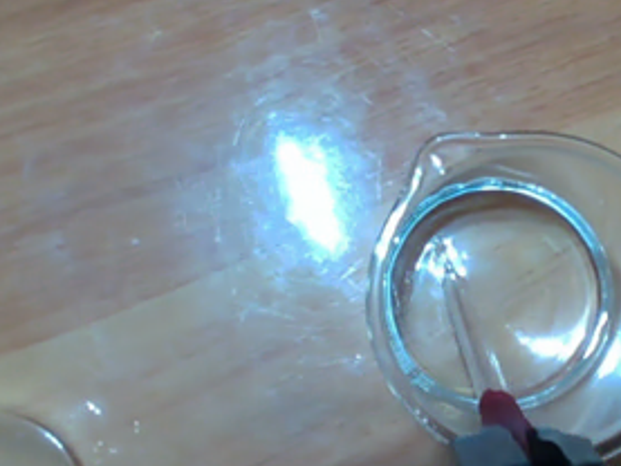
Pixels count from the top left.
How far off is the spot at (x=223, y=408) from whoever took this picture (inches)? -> 13.4 inches
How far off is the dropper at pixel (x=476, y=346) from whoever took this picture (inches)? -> 13.1 inches
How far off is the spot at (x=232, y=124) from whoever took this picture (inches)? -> 13.7 inches
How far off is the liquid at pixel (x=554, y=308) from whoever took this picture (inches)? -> 13.1 inches
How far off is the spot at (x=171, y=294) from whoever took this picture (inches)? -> 13.6 inches
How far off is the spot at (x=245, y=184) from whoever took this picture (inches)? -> 13.6 inches
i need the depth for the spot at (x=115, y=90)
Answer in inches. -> 13.8 inches
